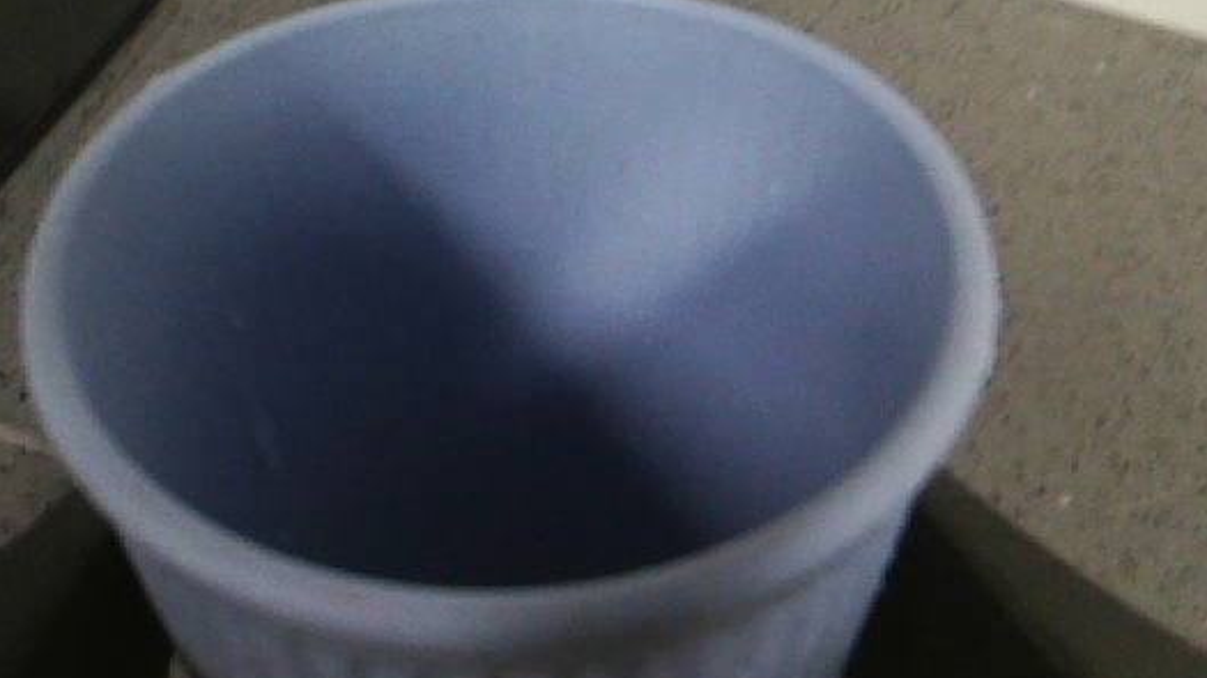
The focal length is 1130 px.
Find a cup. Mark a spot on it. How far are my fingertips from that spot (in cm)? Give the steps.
Where the fingertips would meet: at (534, 518), depth ≈ 11.7 cm
Cup: at (509, 343), depth ≈ 15.0 cm
Forward = object depth − fingertip depth = 15.0 − 11.7 = 3.3 cm
Right of the fingertips ≈ -0.2 cm
Down from the fingertips ≈ -1.4 cm
Distance = √(forward² + right² + down²) = √(3.3² + (-0.2)² + (-1.4)²) = 3.6 cm
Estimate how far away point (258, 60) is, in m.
0.121
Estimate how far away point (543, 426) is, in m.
0.156
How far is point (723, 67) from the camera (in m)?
0.122
